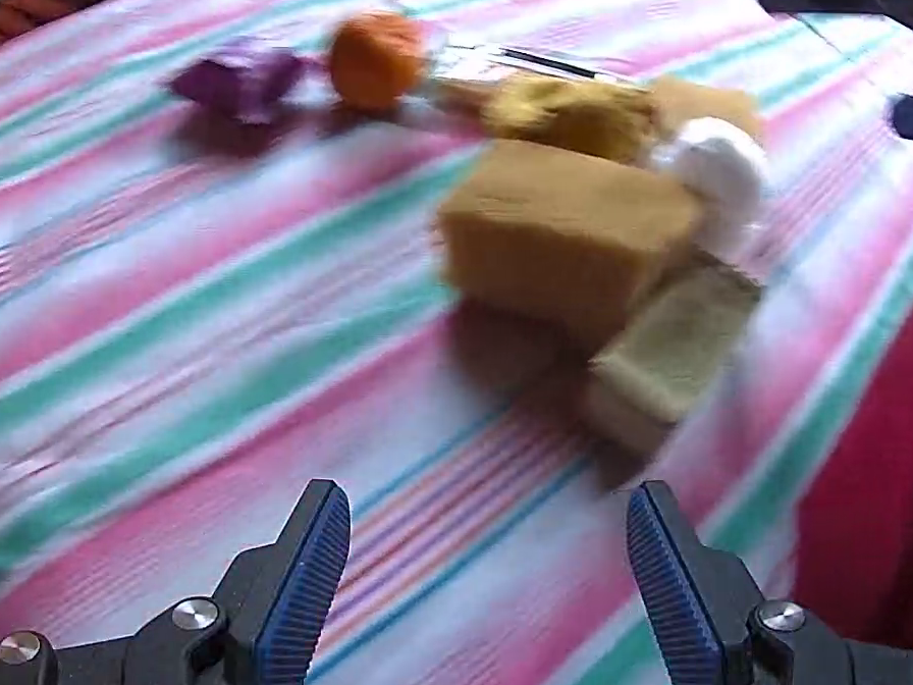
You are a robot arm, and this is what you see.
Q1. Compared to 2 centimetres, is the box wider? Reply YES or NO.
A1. YES

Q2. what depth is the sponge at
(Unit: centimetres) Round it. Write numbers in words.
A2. Nineteen centimetres

